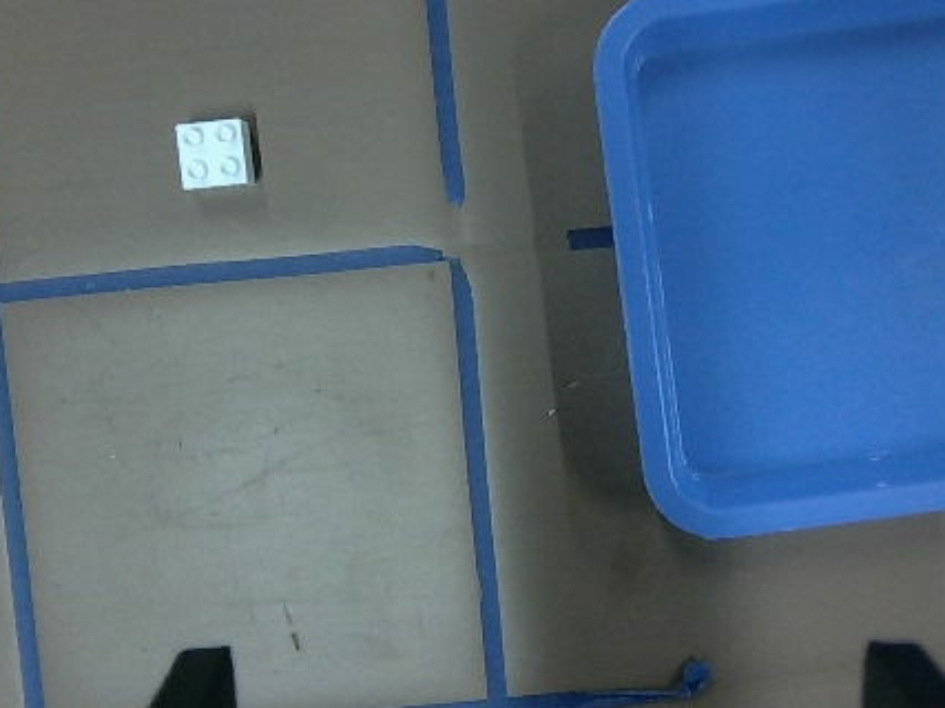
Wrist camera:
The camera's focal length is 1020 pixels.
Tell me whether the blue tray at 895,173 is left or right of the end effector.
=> right
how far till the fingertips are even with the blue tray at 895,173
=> 366mm
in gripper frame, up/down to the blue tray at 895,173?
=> 77mm up
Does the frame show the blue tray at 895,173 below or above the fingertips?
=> above
